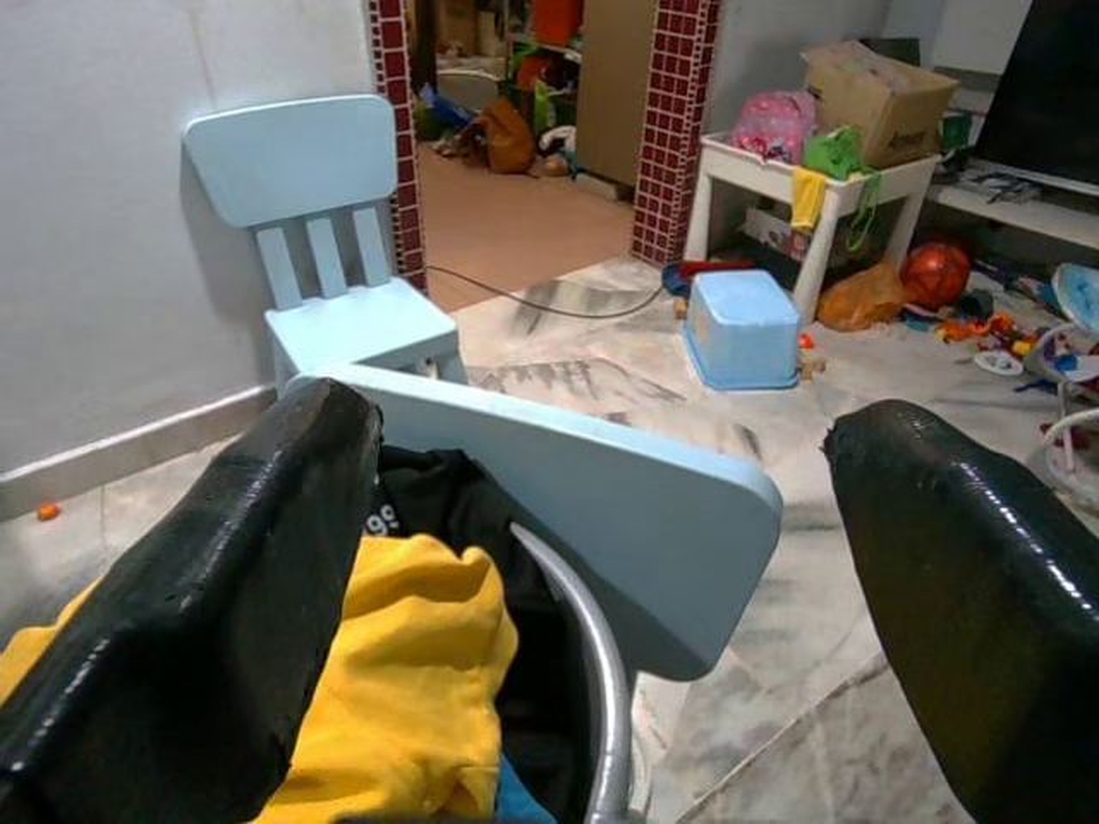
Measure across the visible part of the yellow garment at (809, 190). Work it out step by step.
True size ≈ 13.7 cm
Endpoints: (809, 170), (809, 229)
Size in the image = 229 - 170 = 59 px
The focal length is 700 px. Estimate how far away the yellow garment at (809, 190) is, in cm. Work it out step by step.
Depth = focal length · true size / size in the image = 700 · 13.7 / 59 = 162.5 cm
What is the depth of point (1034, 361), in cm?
165.3
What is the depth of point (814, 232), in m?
1.716
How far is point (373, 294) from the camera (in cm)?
136.1
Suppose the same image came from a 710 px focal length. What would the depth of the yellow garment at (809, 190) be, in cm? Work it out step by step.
Depth = focal length · true size / size in the image = 710 · 13.7 / 59 = 164.9 cm
